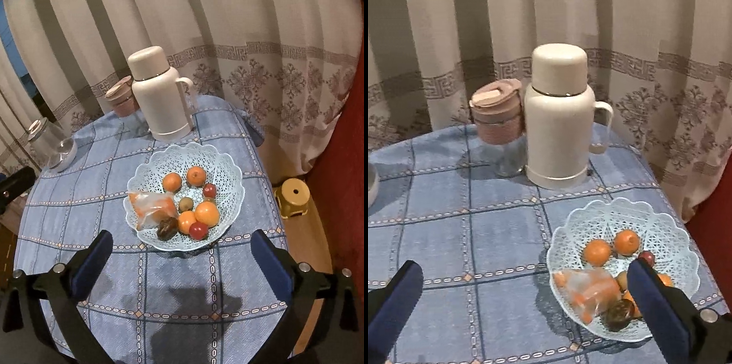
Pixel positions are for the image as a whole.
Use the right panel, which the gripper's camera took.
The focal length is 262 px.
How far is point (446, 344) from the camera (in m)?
0.293
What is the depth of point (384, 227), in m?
0.432
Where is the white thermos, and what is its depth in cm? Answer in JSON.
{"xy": [559, 115], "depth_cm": 38.4}
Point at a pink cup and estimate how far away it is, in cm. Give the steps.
Location: (495, 115)
Opposite edges: (471, 114), (522, 111)
Size in the image = √((522 − 471)² + (114 − 111)²) = 51 px
True size ≈ 8.2 cm
Depth = focal length × true size / size in the image = 262 × 8.2 / 51 = 42.1 cm
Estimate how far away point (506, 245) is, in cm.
40.0
